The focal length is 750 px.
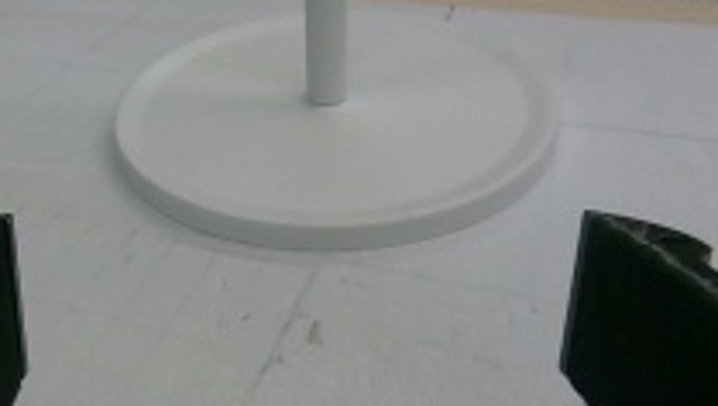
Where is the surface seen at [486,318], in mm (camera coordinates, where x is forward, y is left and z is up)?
(263, -41, -39)

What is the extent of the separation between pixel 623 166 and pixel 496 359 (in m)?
0.130

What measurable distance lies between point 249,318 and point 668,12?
1.130 ft

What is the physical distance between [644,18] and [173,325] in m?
0.345

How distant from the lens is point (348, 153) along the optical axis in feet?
1.074

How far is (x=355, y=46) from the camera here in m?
0.415

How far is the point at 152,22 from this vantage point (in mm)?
479

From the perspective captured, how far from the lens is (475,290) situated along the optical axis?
10.82 inches

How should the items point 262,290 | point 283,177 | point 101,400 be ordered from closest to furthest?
point 101,400, point 262,290, point 283,177

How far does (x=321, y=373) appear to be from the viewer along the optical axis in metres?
0.240

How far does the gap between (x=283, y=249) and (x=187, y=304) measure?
4.5 cm

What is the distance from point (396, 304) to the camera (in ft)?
0.880

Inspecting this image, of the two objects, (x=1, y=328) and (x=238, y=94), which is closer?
(x=1, y=328)

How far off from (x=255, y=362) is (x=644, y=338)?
0.548 feet

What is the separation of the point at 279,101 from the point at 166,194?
0.088 metres

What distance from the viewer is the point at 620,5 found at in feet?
1.607

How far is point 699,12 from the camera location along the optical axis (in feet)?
1.581

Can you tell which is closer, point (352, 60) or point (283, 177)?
point (283, 177)

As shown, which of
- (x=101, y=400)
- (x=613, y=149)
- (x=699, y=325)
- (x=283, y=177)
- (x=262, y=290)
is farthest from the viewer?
(x=613, y=149)

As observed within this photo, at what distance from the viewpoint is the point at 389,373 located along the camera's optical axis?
242 millimetres

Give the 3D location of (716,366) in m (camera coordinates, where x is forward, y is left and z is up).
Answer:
(0.082, -0.035, -0.016)

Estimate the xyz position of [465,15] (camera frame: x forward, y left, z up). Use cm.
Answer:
(47.7, -6.2, 11.3)

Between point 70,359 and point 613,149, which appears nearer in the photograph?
point 70,359
